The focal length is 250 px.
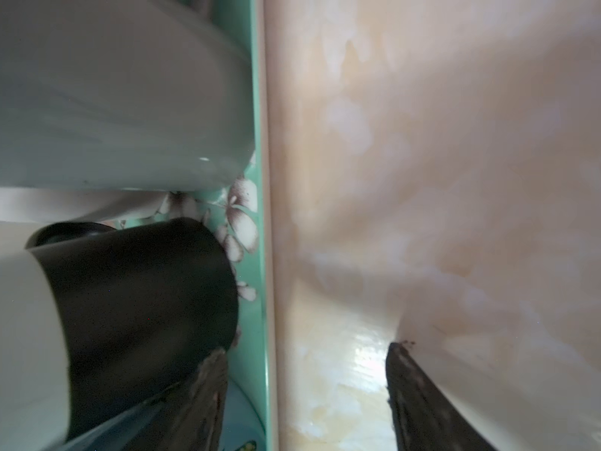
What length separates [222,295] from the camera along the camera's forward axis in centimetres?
13.7

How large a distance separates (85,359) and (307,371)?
3.50 inches

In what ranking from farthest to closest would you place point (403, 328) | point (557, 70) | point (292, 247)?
1. point (292, 247)
2. point (403, 328)
3. point (557, 70)

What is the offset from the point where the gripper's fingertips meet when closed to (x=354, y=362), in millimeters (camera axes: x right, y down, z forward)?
(22, 8, 13)

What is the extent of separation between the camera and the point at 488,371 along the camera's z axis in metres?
0.08

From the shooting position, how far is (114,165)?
0.305ft

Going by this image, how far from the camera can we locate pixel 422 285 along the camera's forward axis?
90mm

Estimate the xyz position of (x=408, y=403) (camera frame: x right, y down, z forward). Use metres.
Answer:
(0.032, 0.049, 0.077)

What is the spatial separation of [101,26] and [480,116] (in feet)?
0.38

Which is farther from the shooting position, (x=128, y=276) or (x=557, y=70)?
(x=128, y=276)

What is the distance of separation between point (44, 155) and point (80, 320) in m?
0.06

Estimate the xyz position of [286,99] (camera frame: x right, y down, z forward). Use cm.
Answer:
(-0.6, -5.4, 11.3)

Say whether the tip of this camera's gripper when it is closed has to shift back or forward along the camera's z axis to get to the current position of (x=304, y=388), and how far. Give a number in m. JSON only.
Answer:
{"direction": "forward", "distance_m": 0.030}

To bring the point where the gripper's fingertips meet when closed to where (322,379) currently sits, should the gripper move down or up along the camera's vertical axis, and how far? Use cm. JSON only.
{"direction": "down", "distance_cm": 2.0}

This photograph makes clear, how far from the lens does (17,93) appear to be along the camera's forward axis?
0.215 ft

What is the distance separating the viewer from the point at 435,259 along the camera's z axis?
0.09 meters

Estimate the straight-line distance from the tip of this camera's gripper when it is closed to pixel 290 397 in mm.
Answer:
50

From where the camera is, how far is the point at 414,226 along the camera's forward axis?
0.293 feet

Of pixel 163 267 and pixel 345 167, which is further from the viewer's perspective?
pixel 163 267

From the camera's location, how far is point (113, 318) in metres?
0.10

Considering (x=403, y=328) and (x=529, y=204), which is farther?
(x=403, y=328)

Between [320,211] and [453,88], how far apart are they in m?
0.06

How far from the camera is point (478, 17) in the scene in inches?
2.84

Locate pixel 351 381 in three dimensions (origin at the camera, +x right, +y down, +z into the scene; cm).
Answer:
(2.2, 6.3, 11.1)

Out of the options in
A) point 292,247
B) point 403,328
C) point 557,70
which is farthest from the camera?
point 292,247

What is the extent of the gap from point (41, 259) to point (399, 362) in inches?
5.36

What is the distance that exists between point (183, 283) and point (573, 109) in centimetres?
15.2
